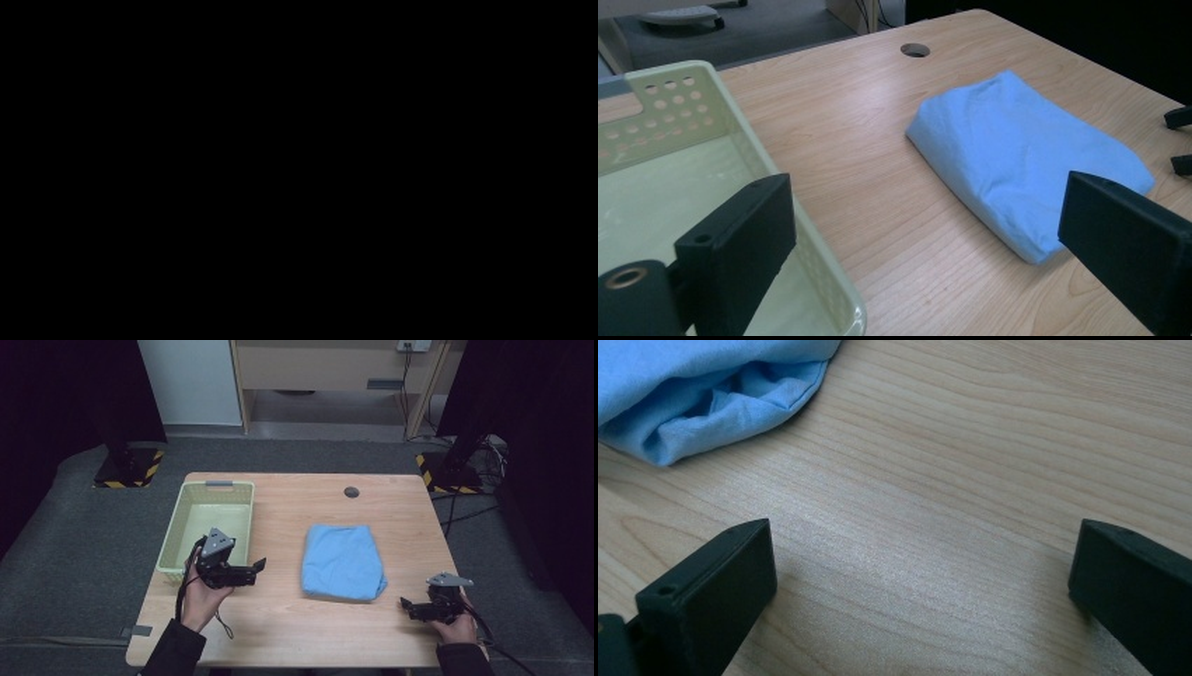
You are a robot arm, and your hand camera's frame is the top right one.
Point (899, 82) lies at roughly 0.433 m from the camera.
The additional distance from the camera to point (1030, 15), beyond the cloth at (1024, 158), is 0.897 m.
The segment joining point (984, 35) and the cloth at (1024, 158) has a length of 0.355 m.
When point (824, 163) and point (1106, 22) are compared by distance to the camera, the closer is point (824, 163).
Comparing point (1150, 160) and point (1110, 59), the smaller distance from the camera belongs to point (1150, 160).
In this image, the depth of point (984, 35) is roughly 0.557 m.
